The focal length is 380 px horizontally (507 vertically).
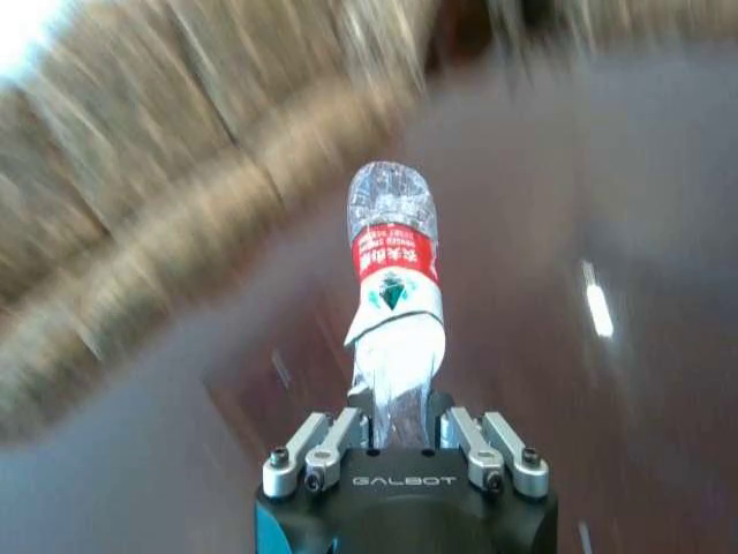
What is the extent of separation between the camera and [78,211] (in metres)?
1.109

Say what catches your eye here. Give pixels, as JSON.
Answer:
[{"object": "crushed plastic bottle", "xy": [394, 284]}]

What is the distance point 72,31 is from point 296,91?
63.5cm

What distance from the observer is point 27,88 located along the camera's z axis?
1.052 m

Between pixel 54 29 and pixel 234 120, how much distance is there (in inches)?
19.92

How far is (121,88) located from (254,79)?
377 mm

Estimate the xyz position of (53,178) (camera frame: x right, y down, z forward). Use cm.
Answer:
(-92.4, -23.2, 108.0)

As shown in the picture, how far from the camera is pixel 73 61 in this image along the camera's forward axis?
1.060 meters

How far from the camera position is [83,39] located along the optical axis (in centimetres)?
106.0

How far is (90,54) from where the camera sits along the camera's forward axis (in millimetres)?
1063

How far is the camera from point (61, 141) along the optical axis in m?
1.077

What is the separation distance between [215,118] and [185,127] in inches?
3.60

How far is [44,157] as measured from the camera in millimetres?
1071

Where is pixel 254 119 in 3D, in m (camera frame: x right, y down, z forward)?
(-0.381, -0.401, 1.211)

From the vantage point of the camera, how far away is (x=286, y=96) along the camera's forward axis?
4.083 ft
